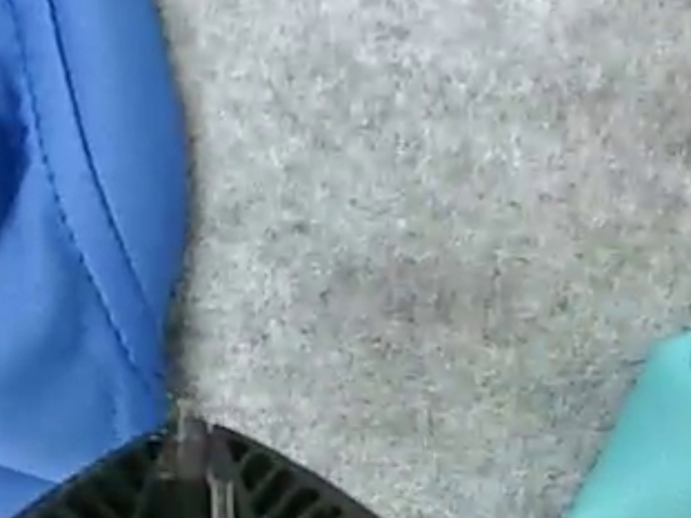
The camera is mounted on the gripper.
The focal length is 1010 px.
point column 372, row 467 distance from lens = 165 millimeters.
spatial distance point column 505, row 336 to point column 298, row 403 = 35 millimeters.
point column 303, row 303 depth estimate = 162 millimeters.
